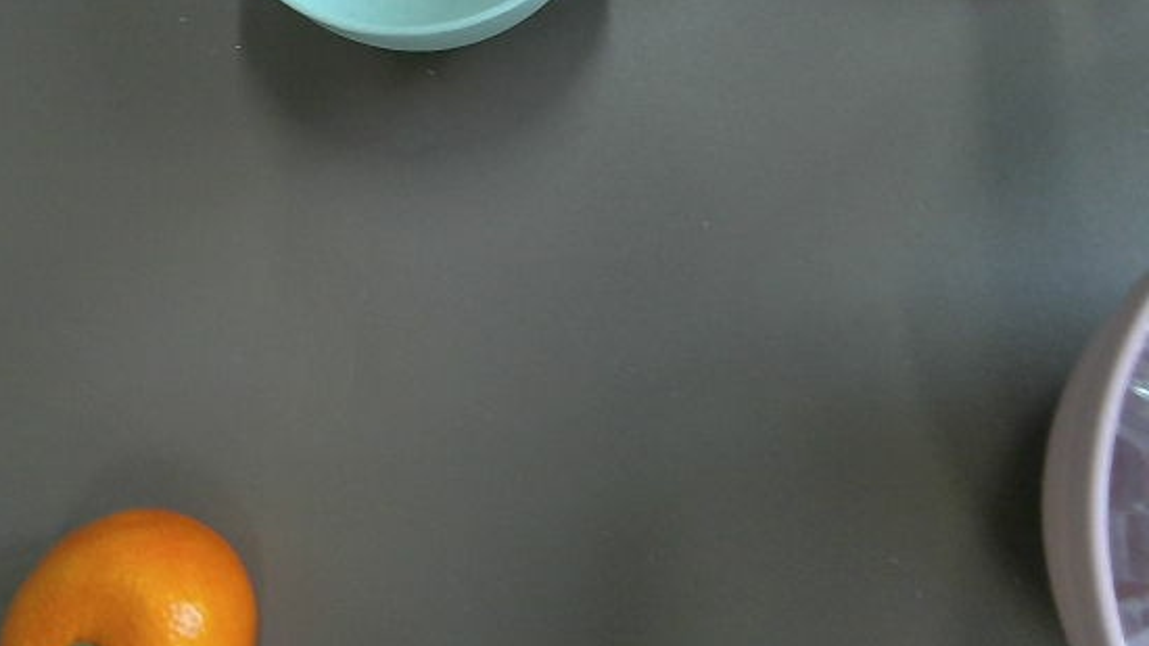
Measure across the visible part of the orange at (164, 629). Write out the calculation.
Actual span ≈ 7.2 cm
Edges: (3, 629), (258, 629)
Apparent span = 258 − 3 = 255 px
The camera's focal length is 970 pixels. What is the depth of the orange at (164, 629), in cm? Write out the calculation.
Depth = focal length × actual span / apparent span = 970 × 7.2 / 255 = 27.4 cm
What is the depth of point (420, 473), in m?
0.324
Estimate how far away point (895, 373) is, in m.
0.314
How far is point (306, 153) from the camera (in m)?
0.350
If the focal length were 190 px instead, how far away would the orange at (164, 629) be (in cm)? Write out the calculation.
Depth = focal length × actual span / apparent span = 190 × 7.2 / 255 = 5.4 cm
